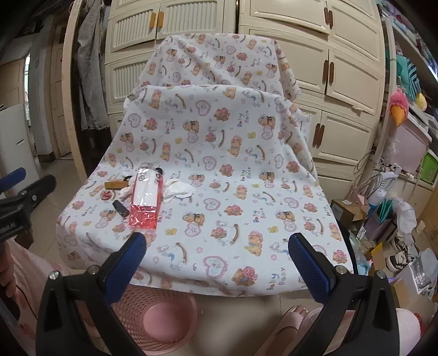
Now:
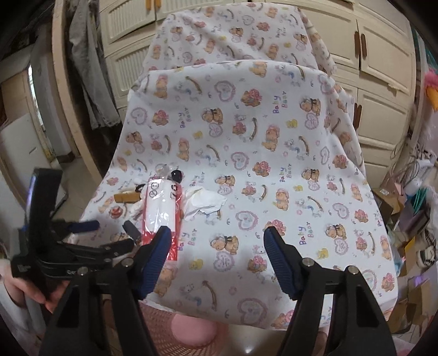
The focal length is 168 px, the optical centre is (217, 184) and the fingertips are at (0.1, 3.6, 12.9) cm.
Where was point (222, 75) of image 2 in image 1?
[202, 95]
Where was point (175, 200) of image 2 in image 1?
[158, 185]
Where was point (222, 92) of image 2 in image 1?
[201, 108]
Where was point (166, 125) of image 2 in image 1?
[155, 130]
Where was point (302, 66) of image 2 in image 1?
[263, 92]
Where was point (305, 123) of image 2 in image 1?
[262, 134]
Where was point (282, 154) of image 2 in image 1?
[243, 159]
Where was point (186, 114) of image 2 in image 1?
[171, 123]
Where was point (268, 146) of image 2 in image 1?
[232, 152]
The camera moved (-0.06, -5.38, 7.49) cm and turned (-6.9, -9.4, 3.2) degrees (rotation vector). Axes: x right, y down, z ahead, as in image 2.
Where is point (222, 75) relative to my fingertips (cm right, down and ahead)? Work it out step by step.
Same point in image 1: (202, 95)
Lens distortion: too large to triangulate
Depth ≈ 22.0 cm
Right of the camera ≈ 0.8 cm
Down from the camera ≈ -17.0 cm
Offset = (right, down, depth) - fingertips = (0.8, -17.0, 22.0) - (0.1, 3.6, 12.9) = (0.7, -20.6, 9.1) cm
If I closed now, would that point be between the fingertips? no
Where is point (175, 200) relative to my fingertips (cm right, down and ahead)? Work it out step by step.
Same point in image 1: (158, 185)
Lens distortion: small
Corrected for the turn = (158, 185) rotated by (6.9, 9.4, -3.2) degrees = (187, 167)
Parallax in y = 167 - 200 = -33 px
Pixels from centre = 167 - 184 = -17 px
Depth = (focal length * move down - pixels from centre * move ahead) / parallax = (168 * (-5.38) - (-17) * 7.49) / (-33) = (-903.84 - (-127.33)) / (-33) = -776.51 / (-33) = 23.5 cm
Right of the camera = (x - centre x) * depth / focal length = (175 - 217) * 23.5 / 168 = -5.9 cm
Down from the camera = (y - centre y) * depth / focal length = (200 - 184) * 23.5 / 168 = 2.2 cm
Offset = (right, down, depth) - fingertips = (-5.9, 2.2, 23.5) - (0.1, 3.6, 12.9) = (-6.0, -1.4, 10.6) cm
If I closed now, would that point be between the fingertips? no
